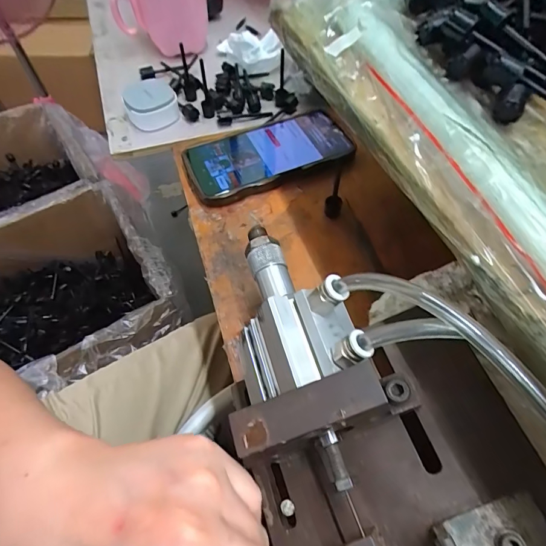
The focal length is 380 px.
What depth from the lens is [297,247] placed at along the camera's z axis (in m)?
0.343

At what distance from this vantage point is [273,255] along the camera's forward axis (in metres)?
0.247

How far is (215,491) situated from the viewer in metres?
0.150

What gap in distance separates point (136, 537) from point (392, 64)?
25.9 centimetres

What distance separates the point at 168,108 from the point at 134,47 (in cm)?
14.8

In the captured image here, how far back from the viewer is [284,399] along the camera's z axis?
175 millimetres

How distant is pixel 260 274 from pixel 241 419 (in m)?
0.097

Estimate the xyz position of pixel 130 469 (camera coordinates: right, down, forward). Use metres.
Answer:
(-0.058, 0.080, 0.157)

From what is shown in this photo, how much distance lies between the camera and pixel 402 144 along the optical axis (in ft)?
0.673

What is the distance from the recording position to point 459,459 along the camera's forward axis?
0.206 meters

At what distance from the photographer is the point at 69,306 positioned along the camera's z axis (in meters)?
0.761

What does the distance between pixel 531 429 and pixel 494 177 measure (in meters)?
0.141

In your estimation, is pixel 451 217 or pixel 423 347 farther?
pixel 423 347

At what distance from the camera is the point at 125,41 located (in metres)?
0.494

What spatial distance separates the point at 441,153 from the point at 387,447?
16.0 centimetres

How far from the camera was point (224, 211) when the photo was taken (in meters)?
0.360

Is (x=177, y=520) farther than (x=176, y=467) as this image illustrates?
No

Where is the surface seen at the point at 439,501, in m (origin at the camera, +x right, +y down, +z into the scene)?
(0.085, 0.117, 0.197)

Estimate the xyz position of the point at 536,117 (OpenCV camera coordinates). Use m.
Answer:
(0.149, -0.088, 0.218)

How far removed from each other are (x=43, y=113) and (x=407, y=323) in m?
0.962

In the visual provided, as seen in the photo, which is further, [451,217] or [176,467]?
[451,217]

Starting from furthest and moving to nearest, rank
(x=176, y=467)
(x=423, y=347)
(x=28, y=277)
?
(x=28, y=277), (x=423, y=347), (x=176, y=467)

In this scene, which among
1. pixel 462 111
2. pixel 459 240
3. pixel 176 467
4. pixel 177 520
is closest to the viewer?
pixel 177 520
